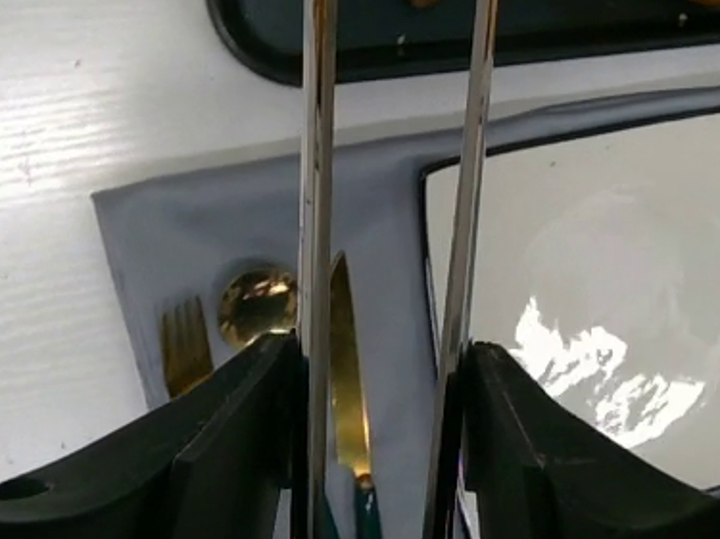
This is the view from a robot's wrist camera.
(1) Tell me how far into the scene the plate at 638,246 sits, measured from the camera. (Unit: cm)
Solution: 38.2 centimeters, roughly.
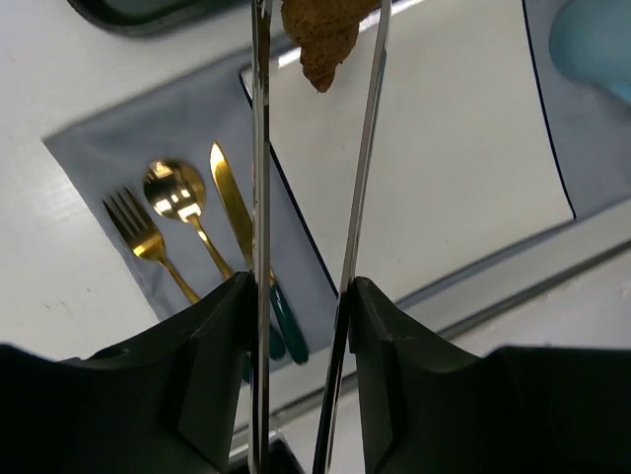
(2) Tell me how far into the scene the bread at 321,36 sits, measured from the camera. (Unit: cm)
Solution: 20.6 centimeters, roughly.
